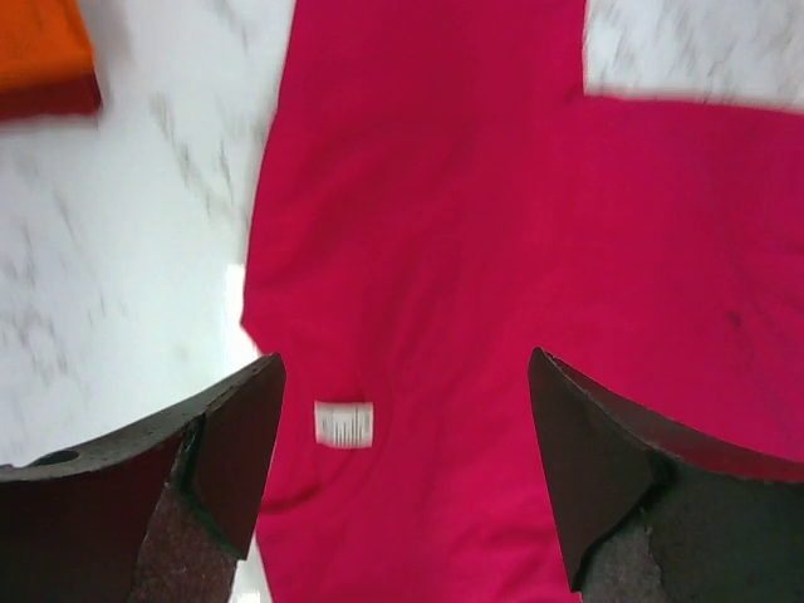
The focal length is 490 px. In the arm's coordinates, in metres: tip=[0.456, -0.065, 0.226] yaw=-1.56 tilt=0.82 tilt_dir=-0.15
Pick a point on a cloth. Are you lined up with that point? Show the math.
Cloth: at (461, 212)
Where the gripper would land if lowered vertically: (358, 311)
Error right in the image ≈ 0.073 m
Error up in the image ≈ 0.068 m
Image right, in the arm's axes = (cos(yaw), sin(yaw)) = (cos(-1.56), sin(-1.56)) = (0.011, -1.000)
Image up, in the arm's axes = (-sin(yaw), cos(yaw)) = (1.000, 0.011)
Move = error right * image right + error up * image up = 0.073 * (0.011, -1.000) + 0.068 * (1.000, 0.011) = (0.069, -0.072) m
Goal = tip + move = (0.456, -0.065) + (0.069, -0.072) = (0.525, -0.137) m
Distance to move = sqrt(0.069^2 + (-0.072)^2) = 0.100 m
Lined up (within 0.02 m)? 0.100 >= 0.02, so no
